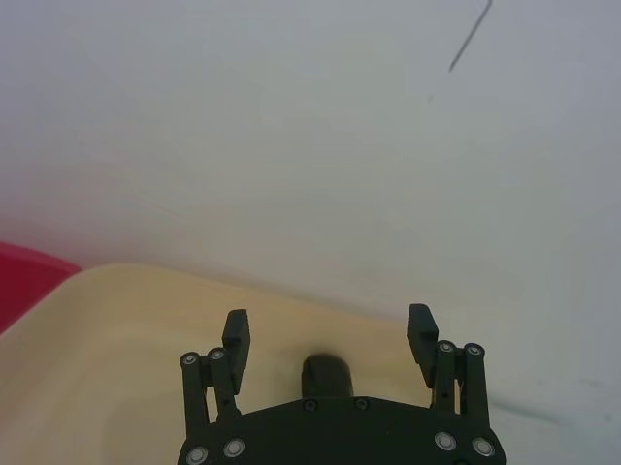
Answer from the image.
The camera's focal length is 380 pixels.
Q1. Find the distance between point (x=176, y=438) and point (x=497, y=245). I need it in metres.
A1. 0.282 m

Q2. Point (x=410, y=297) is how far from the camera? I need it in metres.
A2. 0.344 m

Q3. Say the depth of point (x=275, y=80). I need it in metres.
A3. 0.261 m

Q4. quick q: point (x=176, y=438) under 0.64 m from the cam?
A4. Yes

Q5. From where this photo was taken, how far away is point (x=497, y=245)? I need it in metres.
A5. 0.304 m

